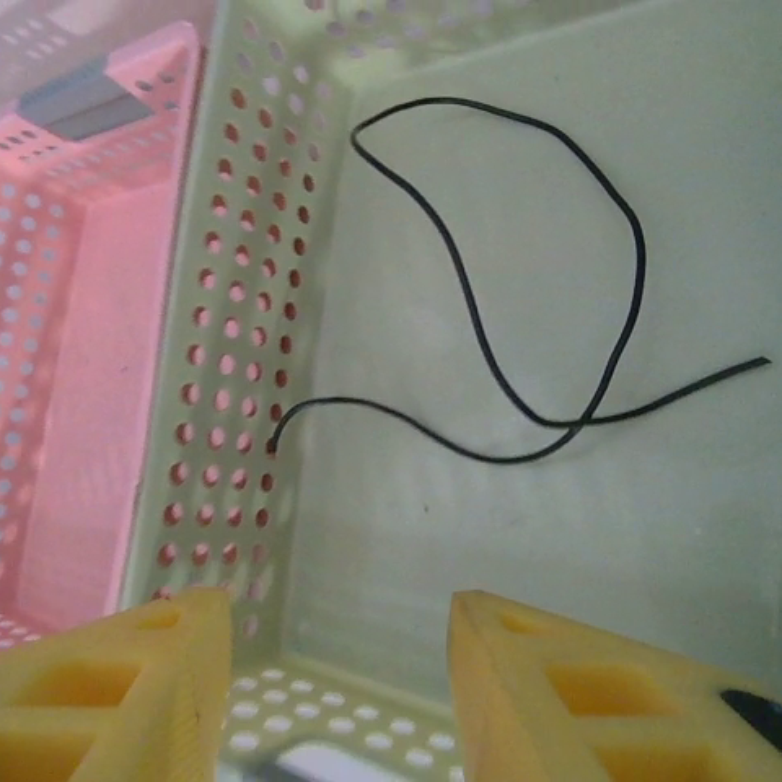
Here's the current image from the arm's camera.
Q: Along the approach axis, how far is the pink basket seen at (5, 512) ahead of the jaws?
A) 95.6 centimeters
B) 48.3 centimeters
C) 24.4 centimeters
D) 12.3 centimeters
A: C
Q: is the pink basket seen at (5, 512) left of the jaws
A) Yes
B) No
A: A
